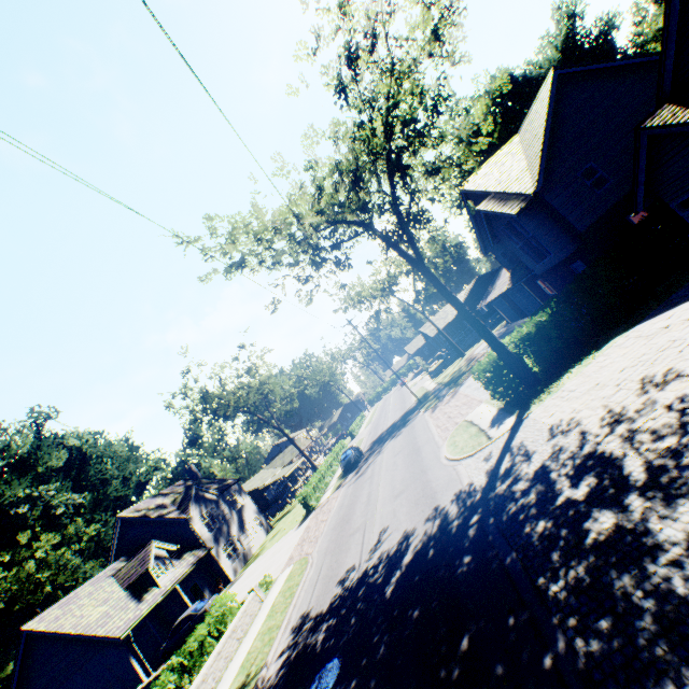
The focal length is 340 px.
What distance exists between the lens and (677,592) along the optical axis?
4.54 m

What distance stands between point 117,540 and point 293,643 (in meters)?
29.7

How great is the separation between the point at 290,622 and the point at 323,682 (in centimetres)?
550

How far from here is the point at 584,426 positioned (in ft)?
31.7

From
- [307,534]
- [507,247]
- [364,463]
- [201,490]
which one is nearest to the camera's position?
[307,534]

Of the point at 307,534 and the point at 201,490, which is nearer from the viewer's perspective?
the point at 307,534

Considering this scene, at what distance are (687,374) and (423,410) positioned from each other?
2341 centimetres

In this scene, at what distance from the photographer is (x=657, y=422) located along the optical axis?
25.0 ft

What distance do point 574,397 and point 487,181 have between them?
17.2 m

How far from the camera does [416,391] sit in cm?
5000

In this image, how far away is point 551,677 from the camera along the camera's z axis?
15.8 ft

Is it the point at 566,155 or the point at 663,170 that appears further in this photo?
the point at 566,155

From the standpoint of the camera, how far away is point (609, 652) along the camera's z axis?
4547mm

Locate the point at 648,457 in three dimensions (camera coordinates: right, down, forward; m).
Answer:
(6.16, 2.28, 6.98)

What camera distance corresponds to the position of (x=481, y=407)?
18344 mm

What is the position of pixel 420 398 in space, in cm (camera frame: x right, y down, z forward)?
(870, 623, 3950)

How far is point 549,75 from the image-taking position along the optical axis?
1947cm

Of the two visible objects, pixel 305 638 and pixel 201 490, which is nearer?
pixel 305 638

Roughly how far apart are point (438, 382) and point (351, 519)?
24.5 metres

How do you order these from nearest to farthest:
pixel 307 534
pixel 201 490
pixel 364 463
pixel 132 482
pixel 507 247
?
pixel 307 534
pixel 507 247
pixel 364 463
pixel 201 490
pixel 132 482

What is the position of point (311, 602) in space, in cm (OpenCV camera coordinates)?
(-128, 1009, 1348)

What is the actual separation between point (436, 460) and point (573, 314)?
9263mm

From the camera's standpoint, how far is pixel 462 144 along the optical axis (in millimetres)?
53031
